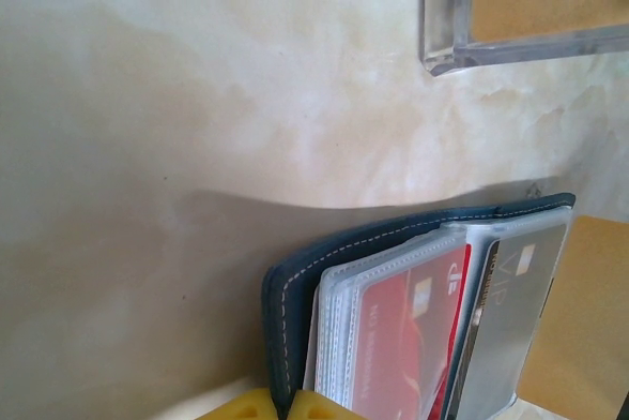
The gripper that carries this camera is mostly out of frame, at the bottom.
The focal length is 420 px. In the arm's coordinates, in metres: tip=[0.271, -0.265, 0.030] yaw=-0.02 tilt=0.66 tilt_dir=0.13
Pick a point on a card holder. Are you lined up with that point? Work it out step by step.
Card holder: at (290, 283)
Spot straight below the gripper: (243, 378)
Error right in the image ≈ 0.004 m
Error up in the image ≈ 0.029 m
Image right, in the arm's axes = (cos(yaw), sin(yaw)) = (cos(-0.02), sin(-0.02)) = (1.000, -0.020)
Image up, in the arm's axes = (-sin(yaw), cos(yaw)) = (0.020, 1.000)
Move = error right * image right + error up * image up = 0.004 * (1.000, -0.020) + 0.029 * (0.020, 1.000) = (0.005, 0.029) m
Goal = tip + move = (0.271, -0.265) + (0.005, 0.029) = (0.276, -0.236) m
Distance to move = sqrt(0.005^2 + 0.029^2) = 0.029 m
Lined up (within 0.02 m)? 0.029 >= 0.02, so no
